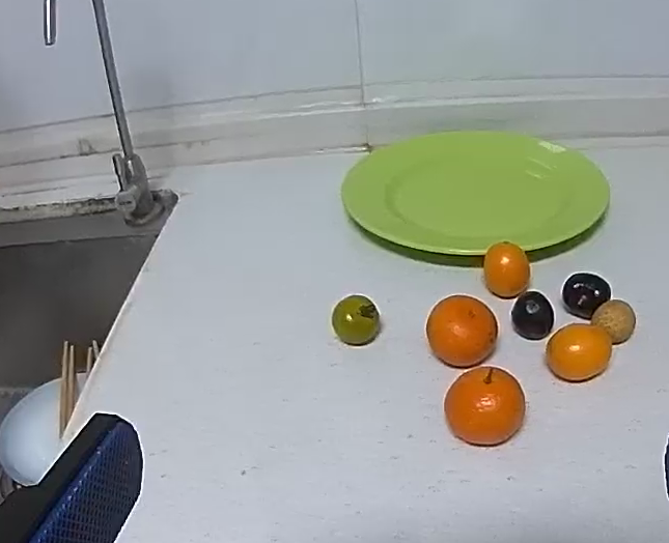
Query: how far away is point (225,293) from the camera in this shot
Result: 44.1 cm
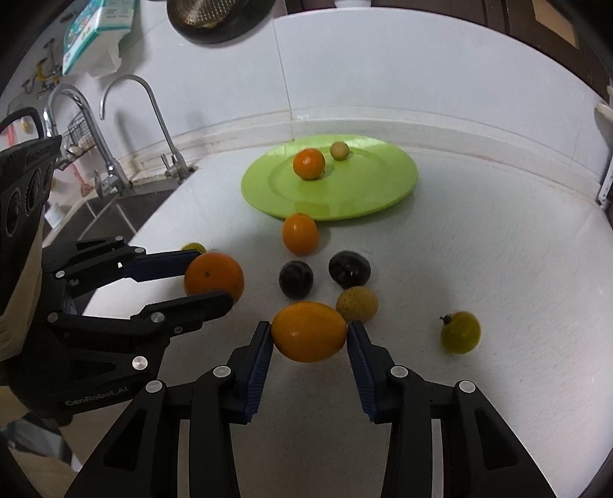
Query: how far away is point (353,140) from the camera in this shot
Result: 32.0 cm
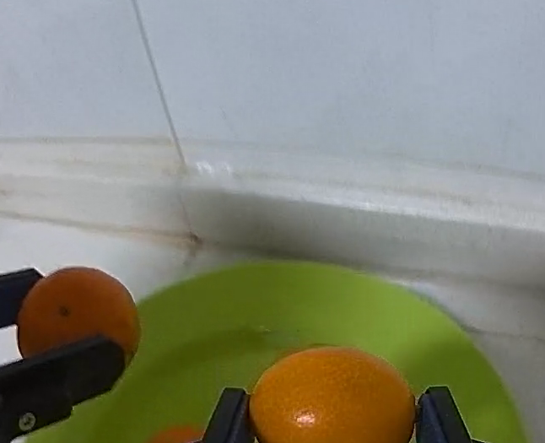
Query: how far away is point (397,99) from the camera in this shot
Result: 21.1 cm
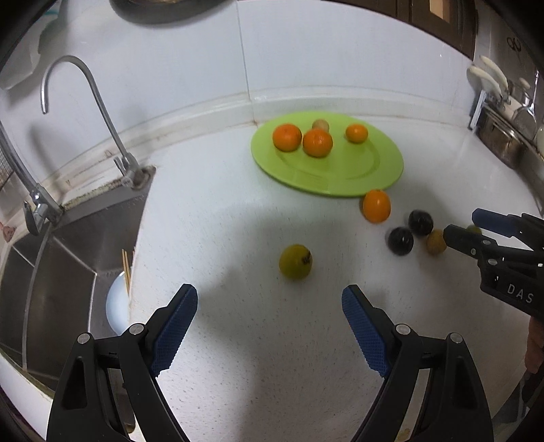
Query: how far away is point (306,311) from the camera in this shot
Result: 15.6 cm
